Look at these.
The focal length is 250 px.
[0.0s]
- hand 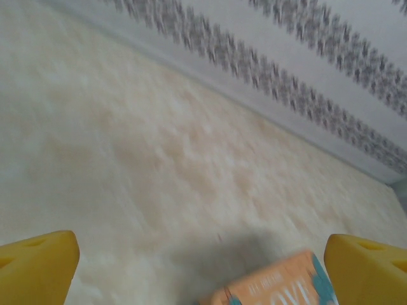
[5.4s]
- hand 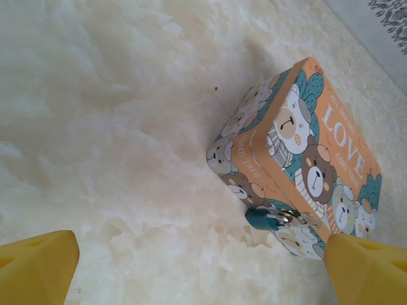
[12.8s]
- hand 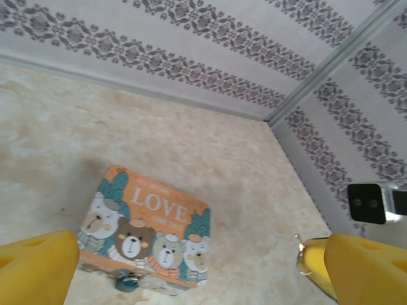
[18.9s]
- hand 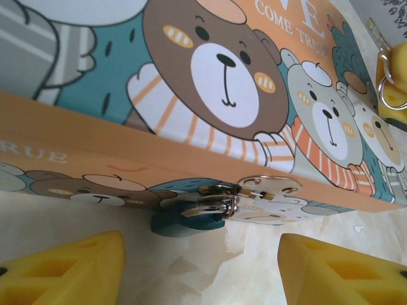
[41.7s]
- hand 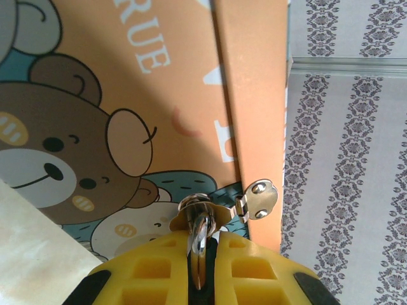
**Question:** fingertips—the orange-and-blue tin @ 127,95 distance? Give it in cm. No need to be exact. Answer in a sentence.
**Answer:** That's about 6 centimetres.

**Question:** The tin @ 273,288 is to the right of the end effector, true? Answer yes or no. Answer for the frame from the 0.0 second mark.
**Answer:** yes

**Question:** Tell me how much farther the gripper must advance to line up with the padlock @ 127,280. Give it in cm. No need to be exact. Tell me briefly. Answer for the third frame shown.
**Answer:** 14 centimetres or so.

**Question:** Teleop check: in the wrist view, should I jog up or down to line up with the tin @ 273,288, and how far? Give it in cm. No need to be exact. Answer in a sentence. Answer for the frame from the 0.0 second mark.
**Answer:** Move 16 centimetres down.

